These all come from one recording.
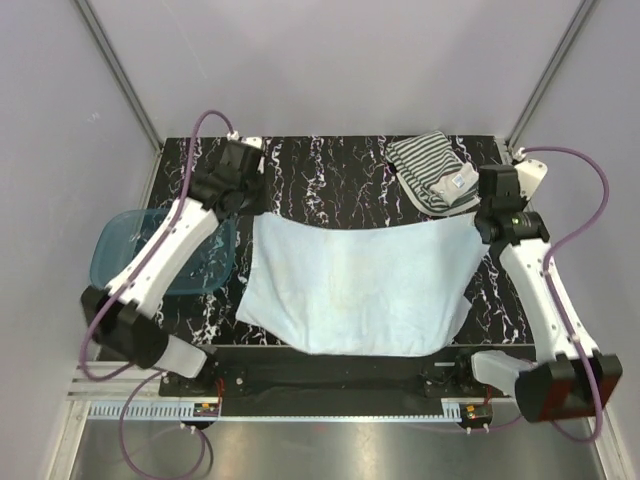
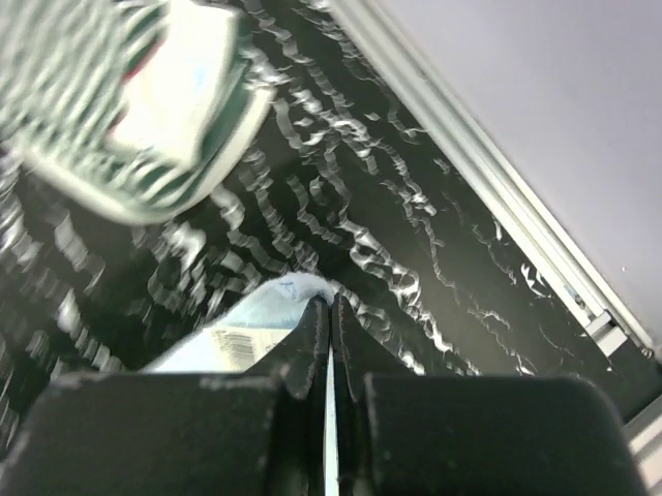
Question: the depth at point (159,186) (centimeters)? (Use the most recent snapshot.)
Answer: ~35.3 cm

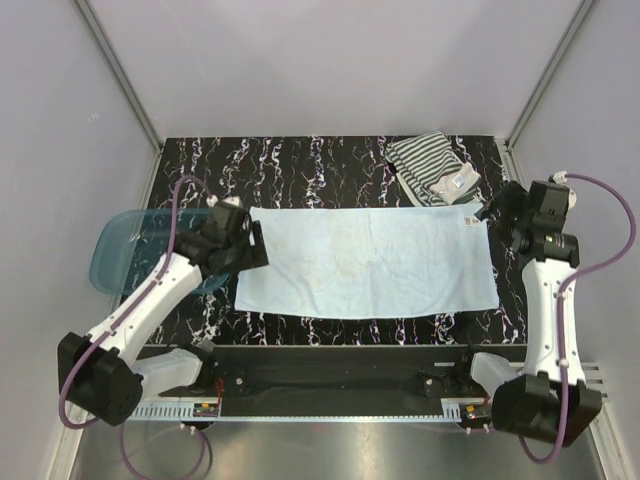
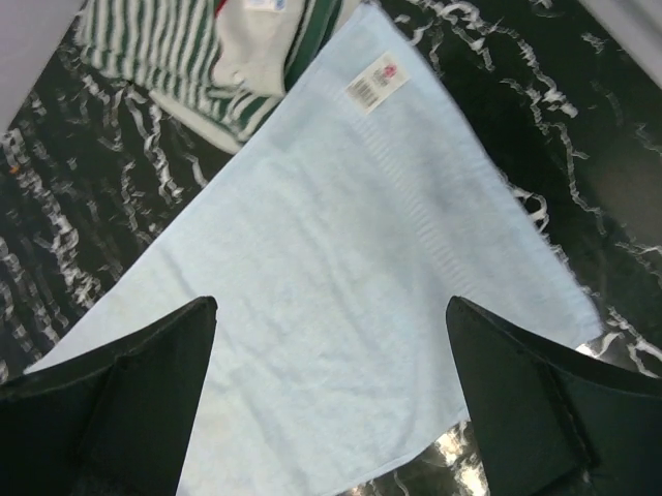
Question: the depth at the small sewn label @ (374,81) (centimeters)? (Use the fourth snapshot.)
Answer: ~34.4 cm

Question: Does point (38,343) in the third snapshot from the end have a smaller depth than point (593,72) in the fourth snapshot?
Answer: no

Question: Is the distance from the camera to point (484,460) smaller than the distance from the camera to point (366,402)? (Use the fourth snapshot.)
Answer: yes

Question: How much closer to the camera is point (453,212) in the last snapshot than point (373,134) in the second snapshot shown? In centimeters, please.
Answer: 7.3 cm

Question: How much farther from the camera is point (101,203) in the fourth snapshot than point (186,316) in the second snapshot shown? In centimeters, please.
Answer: 13.3 cm

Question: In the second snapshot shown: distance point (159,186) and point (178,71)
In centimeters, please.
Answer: ~11.0 cm

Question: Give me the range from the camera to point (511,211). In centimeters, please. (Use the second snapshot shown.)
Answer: ~39.8 cm

